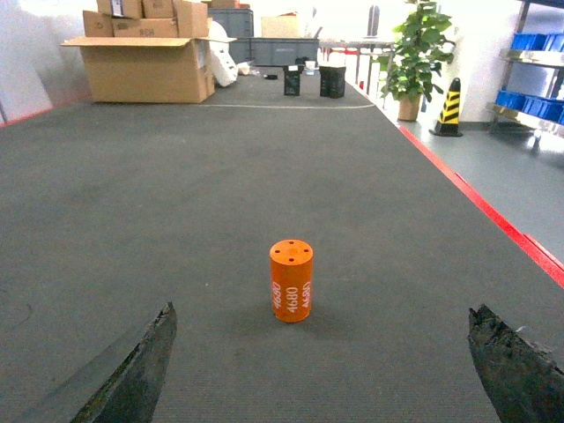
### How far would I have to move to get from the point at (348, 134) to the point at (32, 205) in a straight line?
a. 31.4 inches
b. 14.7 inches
a

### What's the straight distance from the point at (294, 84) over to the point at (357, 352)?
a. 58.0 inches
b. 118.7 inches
a

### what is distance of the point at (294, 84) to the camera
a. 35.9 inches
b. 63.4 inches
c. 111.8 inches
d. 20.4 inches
b

